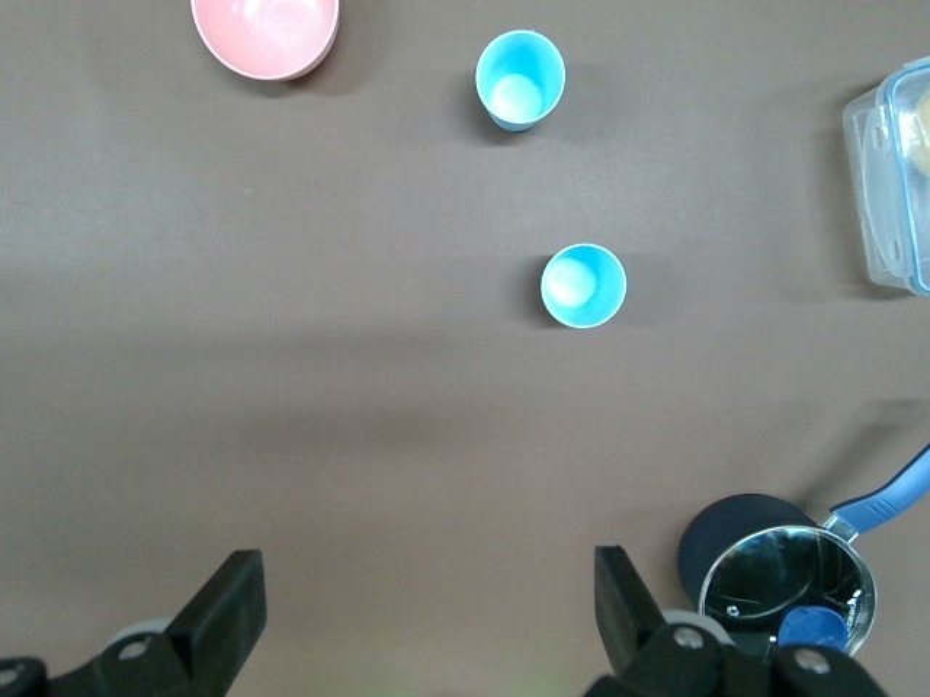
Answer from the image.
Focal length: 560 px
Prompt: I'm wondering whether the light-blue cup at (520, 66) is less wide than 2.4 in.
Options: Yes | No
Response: No

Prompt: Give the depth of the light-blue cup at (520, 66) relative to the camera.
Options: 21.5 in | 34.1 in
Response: 21.5 in

